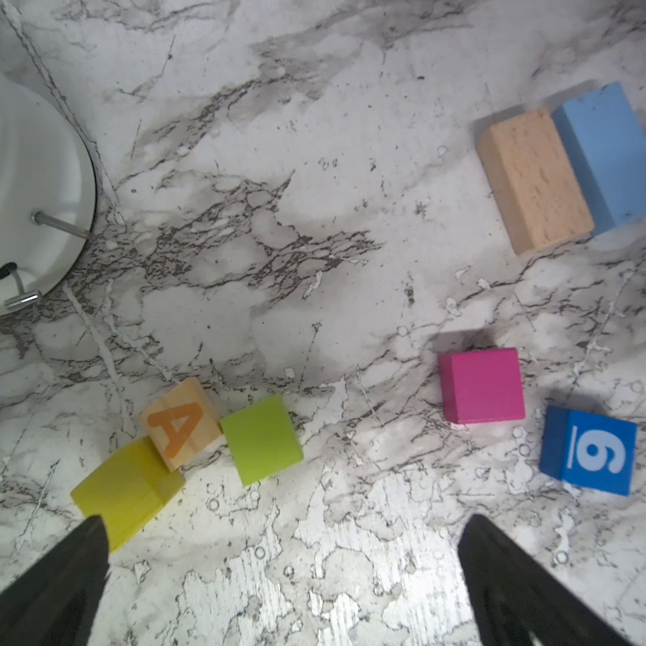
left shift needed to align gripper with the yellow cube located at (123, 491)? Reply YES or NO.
YES
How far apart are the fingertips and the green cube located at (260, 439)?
~7.1 centimeters
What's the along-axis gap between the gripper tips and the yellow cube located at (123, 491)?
~4.6 centimeters
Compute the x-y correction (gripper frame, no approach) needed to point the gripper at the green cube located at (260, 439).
left by 0.7 centimeters / down by 2.7 centimeters
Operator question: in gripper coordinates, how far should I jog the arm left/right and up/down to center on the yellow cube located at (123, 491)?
left by 6.4 centimeters / down by 3.6 centimeters
